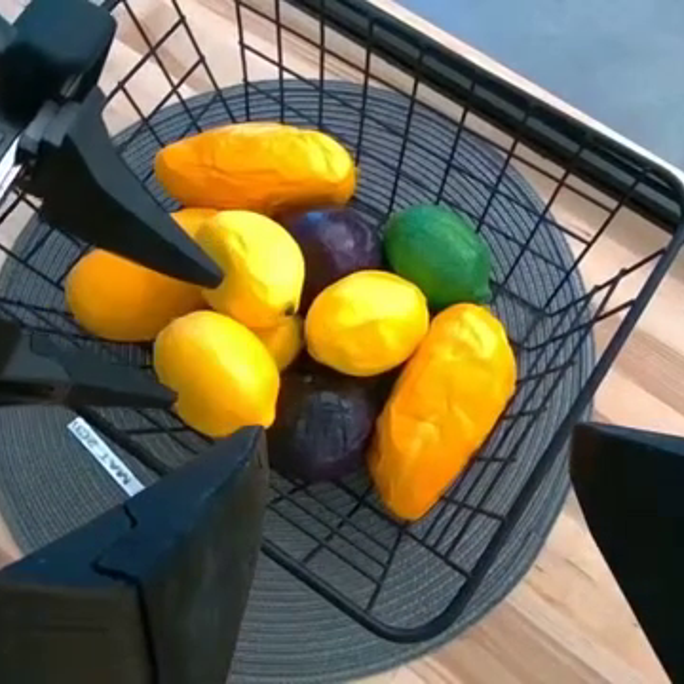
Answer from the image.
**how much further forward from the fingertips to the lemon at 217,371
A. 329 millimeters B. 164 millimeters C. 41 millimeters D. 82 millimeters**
B. 164 millimeters

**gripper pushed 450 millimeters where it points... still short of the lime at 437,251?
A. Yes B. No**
B. No

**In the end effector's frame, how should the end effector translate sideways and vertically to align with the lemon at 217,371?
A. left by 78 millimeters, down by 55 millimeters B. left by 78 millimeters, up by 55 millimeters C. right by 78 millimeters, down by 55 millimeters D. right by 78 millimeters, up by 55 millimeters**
A. left by 78 millimeters, down by 55 millimeters

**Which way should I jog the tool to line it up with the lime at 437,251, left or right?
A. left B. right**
B. right

